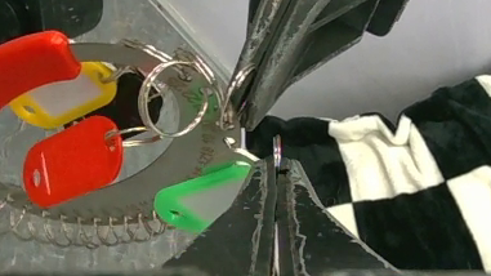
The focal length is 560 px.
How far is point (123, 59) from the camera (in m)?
0.163
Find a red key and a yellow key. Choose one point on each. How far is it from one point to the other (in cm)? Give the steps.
Red key: at (72, 161), depth: about 16.6 cm
Yellow key: at (62, 94), depth: about 16.7 cm
Difference in the image plane: about 2.0 cm
Depth difference = 16.7 - 16.6 = 0.1 cm
Distance = sqrt(difference in the image plane^2 + depth difference^2) = sqrt(2.0^2 + 0.1^2) = 2.0 cm
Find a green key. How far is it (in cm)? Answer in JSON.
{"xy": [201, 196], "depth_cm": 15.4}
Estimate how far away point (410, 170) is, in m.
0.689
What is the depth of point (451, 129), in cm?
70.8
